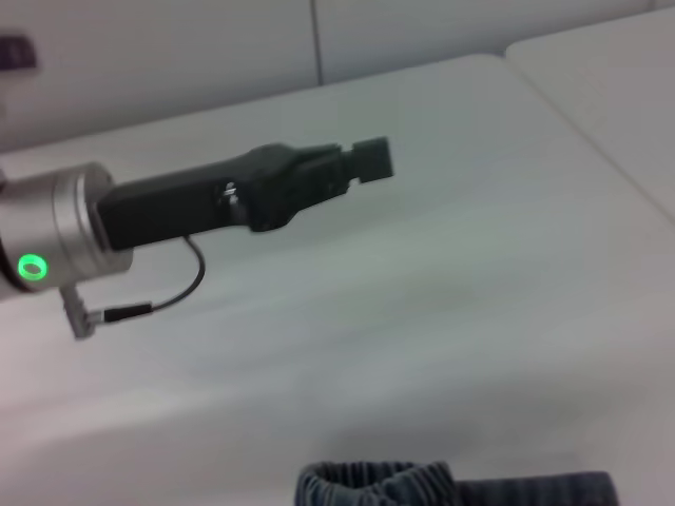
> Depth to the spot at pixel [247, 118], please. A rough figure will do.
About 63 centimeters from the camera.
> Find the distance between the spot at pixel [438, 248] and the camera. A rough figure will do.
It's roughly 47 centimeters from the lens.
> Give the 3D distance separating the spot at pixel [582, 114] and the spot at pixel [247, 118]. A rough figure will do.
Roughly 31 centimeters in a straight line.
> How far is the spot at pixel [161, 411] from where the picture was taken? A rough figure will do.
I'd estimate 39 centimeters.
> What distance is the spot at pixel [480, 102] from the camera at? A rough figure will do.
That's 61 centimeters.
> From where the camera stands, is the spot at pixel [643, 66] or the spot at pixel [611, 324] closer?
The spot at pixel [611, 324] is nearer.
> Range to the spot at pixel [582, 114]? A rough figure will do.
Roughly 58 centimeters.
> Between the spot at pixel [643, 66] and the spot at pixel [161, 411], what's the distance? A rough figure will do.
Somewhere around 55 centimeters.
